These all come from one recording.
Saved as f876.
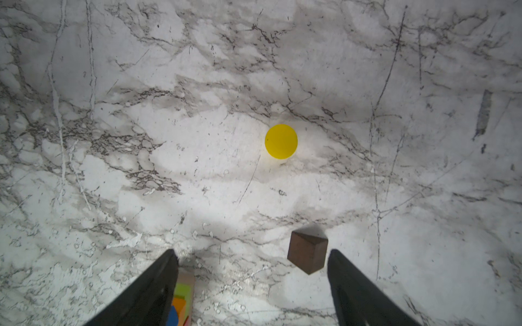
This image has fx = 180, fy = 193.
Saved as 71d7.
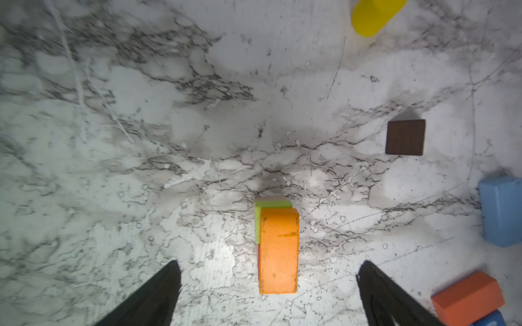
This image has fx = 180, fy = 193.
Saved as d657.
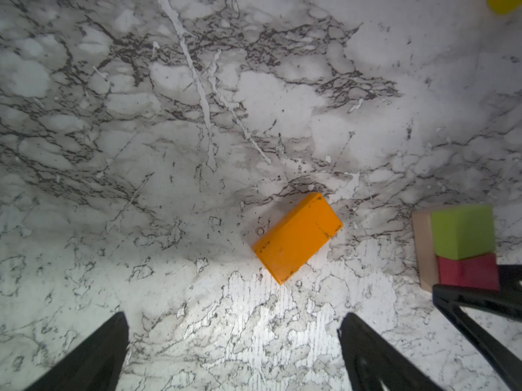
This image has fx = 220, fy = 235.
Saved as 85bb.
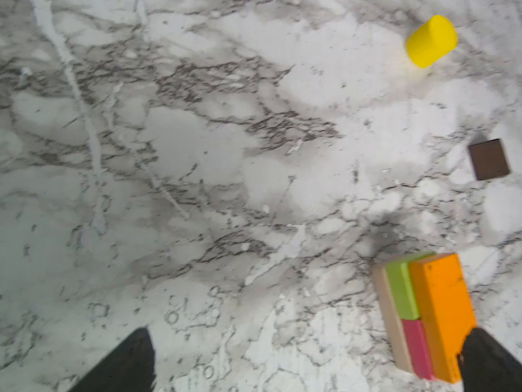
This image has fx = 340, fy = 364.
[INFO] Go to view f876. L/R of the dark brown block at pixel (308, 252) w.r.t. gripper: right
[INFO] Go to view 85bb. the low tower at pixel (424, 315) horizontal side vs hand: right
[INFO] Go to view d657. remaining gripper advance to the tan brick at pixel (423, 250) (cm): 7.0
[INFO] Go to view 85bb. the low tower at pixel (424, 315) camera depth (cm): 19.2
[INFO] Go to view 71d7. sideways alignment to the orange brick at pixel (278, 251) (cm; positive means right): 0.9
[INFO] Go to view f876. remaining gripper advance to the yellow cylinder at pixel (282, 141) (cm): 9.1
